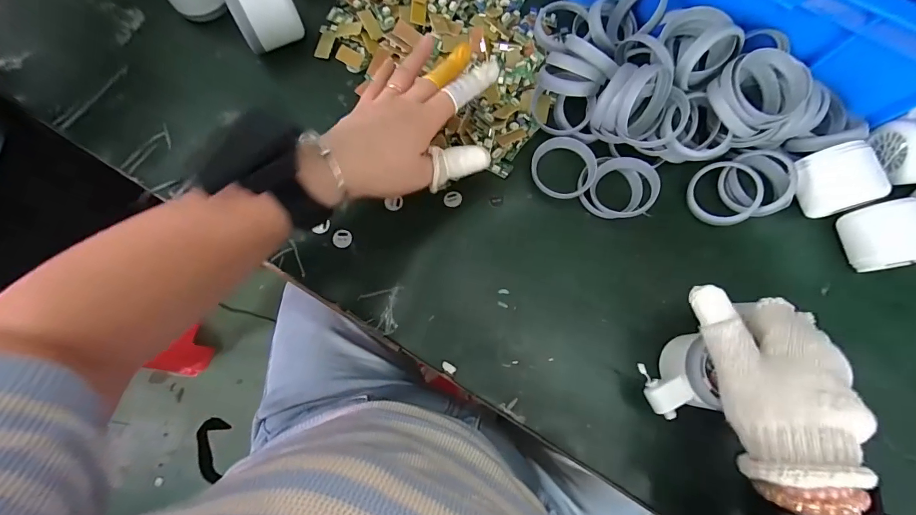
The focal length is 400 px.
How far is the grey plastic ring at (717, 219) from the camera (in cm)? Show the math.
Endpoints: (686, 193), (764, 193)
Real size ≈ 7.2 cm
Size in pixels = 764 - 686 = 78 px
Distance from the camera = focal length · real size / size in pixels = 400 · 7.2 / 78 = 36.9 cm
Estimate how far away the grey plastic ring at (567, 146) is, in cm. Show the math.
Endpoints: (530, 167), (597, 167)
Real size ≈ 6.3 cm
Size in pixels = 597 - 530 = 67 px
Distance from the camera = focal length · real size / size in pixels = 400 · 6.3 / 67 = 37.6 cm
